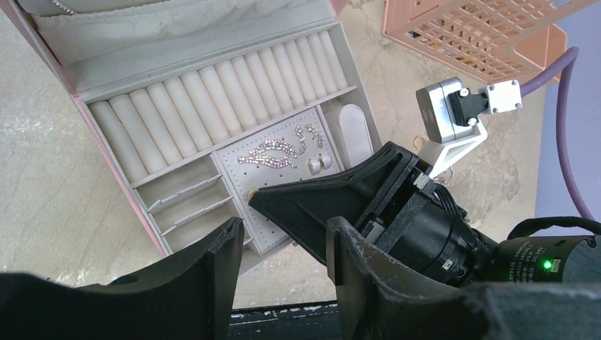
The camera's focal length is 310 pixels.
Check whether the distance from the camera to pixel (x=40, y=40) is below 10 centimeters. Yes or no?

no

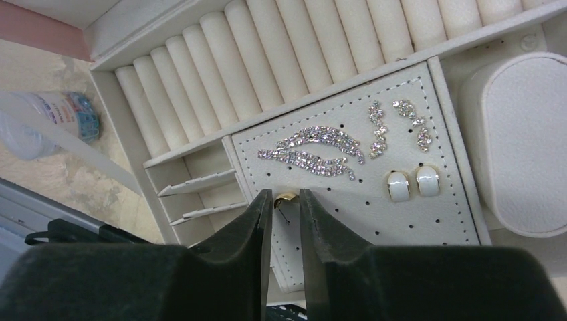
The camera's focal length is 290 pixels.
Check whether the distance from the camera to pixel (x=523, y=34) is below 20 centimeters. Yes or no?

yes

